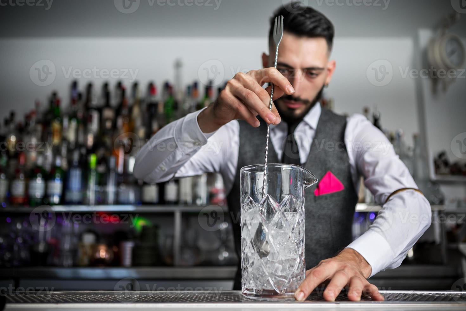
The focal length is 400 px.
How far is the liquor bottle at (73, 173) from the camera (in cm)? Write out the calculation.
Edge pixels: (74, 149), (74, 204)
Real span ~ 31.0 cm
Span in pixels = 204 - 149 = 55 px
Depth = focal length * real span / span in pixels = 400 * 31.0 / 55 = 225.5 cm
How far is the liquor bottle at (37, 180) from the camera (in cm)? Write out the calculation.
Edge pixels: (37, 155), (37, 205)
Real span ~ 28.1 cm
Span in pixels = 205 - 155 = 50 px
Depth = focal length * real span / span in pixels = 400 * 28.1 / 50 = 224.8 cm
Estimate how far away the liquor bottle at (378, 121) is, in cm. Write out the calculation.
Edge pixels: (375, 108), (380, 130)
Real span ~ 13.7 cm
Span in pixels = sqrt((380 - 375)**2 + (130 - 108)**2) = 23 px
Depth = focal length * real span / span in pixels = 400 * 13.7 / 23 = 238.3 cm
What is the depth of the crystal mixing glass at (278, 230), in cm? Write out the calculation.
Edge pixels: (277, 163), (277, 297)
Real span ~ 17.5 cm
Span in pixels = 297 - 163 = 134 px
Depth = focal length * real span / span in pixels = 400 * 17.5 / 134 = 52.2 cm
